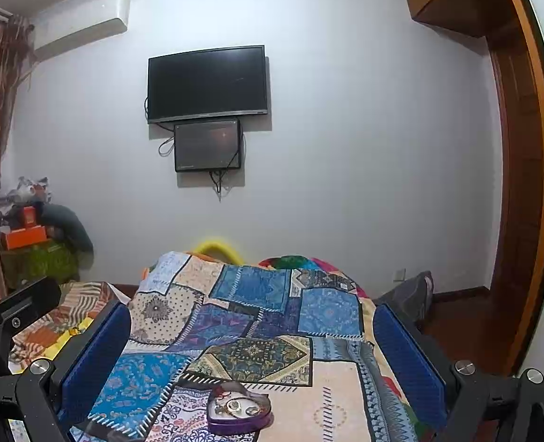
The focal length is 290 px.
Operator: Can you tell me which is farther away, the spot at (440, 398) or the spot at (395, 250)? Answer in a sentence.
Robot: I think the spot at (395, 250).
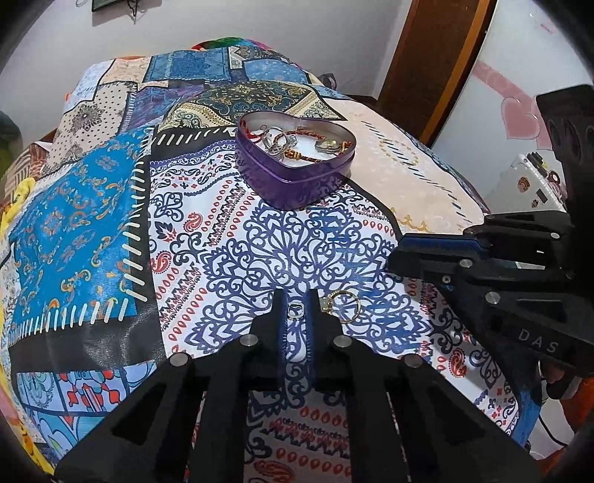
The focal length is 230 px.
Operator: Can you tell me which is farther away, the spot at (222, 331) or the spot at (352, 214)? Answer in a sentence.
Robot: I think the spot at (352, 214).
